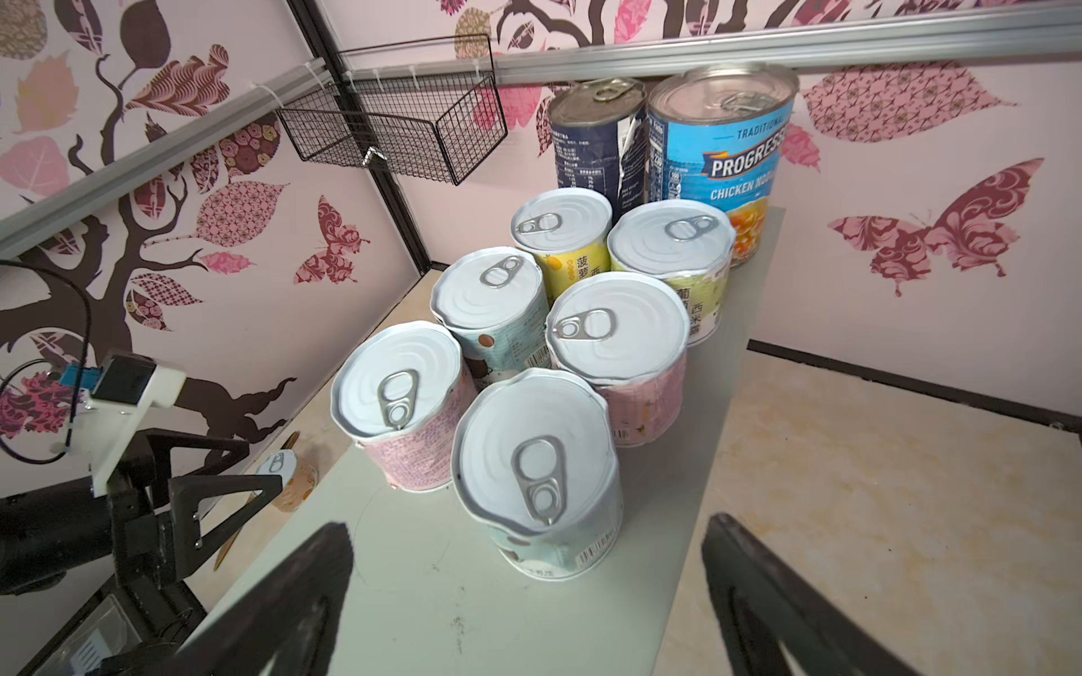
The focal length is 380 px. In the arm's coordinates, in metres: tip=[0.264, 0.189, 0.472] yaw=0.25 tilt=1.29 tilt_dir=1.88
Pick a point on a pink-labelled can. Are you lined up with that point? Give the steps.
Pink-labelled can: pixel (617, 325)
Where the gripper would land if it went straight down: (571, 631)
Error right in the picture ≈ 0.043 m
Error up in the picture ≈ 0.112 m
Picture right, in the arm's axes = (cos(yaw), sin(yaw)) = (cos(0.25), sin(0.25)) = (0.969, 0.247)
Picture up, in the arm's axes = (-sin(yaw), cos(yaw)) = (-0.247, 0.969)
Move = error right * picture right + error up * picture up = 0.043 * (0.969, 0.247) + 0.112 * (-0.247, 0.969) = (0.014, 0.119) m
Target = tip + move = (0.264, 0.189) + (0.014, 0.119) = (0.278, 0.308) m
Length of the move = sqrt(0.014^2 + 0.119^2) = 0.120 m
Lined up (within 0.02 m)? 0.120 >= 0.02, so no
